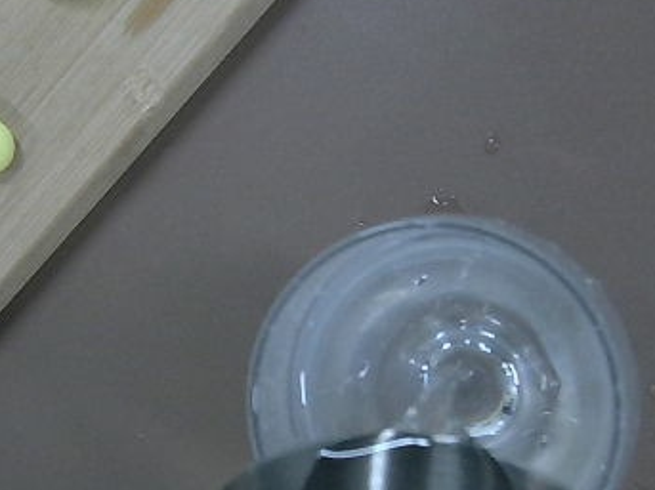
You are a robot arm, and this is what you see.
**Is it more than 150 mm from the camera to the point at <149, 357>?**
yes

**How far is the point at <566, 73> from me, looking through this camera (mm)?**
Somewhere near 342 mm.

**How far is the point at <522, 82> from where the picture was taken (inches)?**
That's 14 in.

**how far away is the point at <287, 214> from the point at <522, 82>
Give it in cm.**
They're about 10 cm apart.

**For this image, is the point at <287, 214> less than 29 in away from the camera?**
yes

